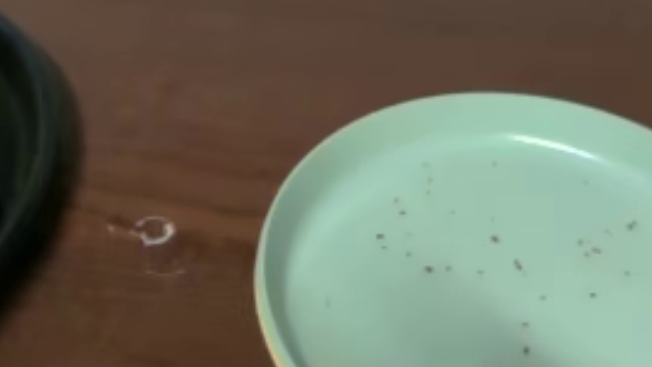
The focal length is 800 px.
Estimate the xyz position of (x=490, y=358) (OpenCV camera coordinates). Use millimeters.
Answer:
(54, 57, 280)

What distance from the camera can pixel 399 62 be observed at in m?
0.433

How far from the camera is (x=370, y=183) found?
0.332 m

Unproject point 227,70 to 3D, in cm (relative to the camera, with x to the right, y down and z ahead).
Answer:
(-5.2, -6.0, 41.6)

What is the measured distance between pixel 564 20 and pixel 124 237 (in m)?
0.296

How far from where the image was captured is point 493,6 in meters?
0.485

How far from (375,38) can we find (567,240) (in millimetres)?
180

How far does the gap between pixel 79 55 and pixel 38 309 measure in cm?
17.3

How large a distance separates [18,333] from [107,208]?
6.8 centimetres

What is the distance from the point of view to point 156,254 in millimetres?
315

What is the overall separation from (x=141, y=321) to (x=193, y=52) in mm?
181

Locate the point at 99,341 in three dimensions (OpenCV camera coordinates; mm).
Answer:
(-80, 55, 284)

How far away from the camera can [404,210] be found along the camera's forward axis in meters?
0.325

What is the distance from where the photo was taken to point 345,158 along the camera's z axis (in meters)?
0.331

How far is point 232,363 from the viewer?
281 millimetres

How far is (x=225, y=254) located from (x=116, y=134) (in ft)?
0.309

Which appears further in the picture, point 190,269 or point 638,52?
point 638,52

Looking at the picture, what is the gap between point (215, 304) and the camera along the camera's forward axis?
0.983ft

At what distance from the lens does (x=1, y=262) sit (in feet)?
0.941

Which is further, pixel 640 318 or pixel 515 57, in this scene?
pixel 515 57
